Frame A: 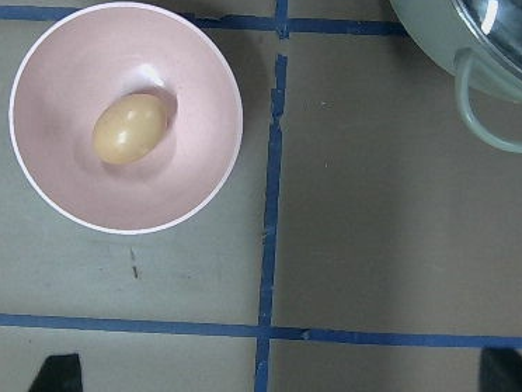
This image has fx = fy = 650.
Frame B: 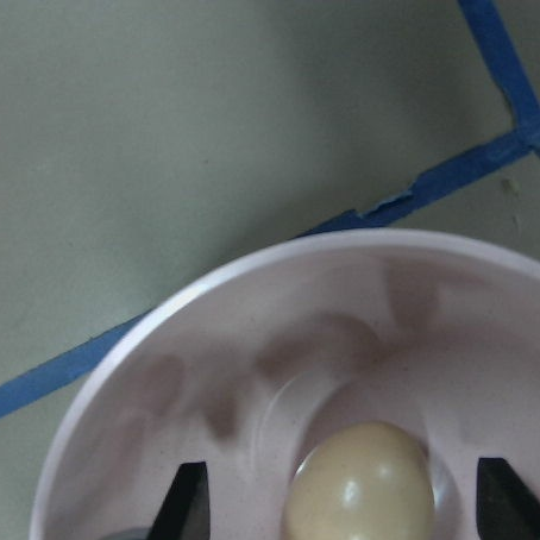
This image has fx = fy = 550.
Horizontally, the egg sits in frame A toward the left.
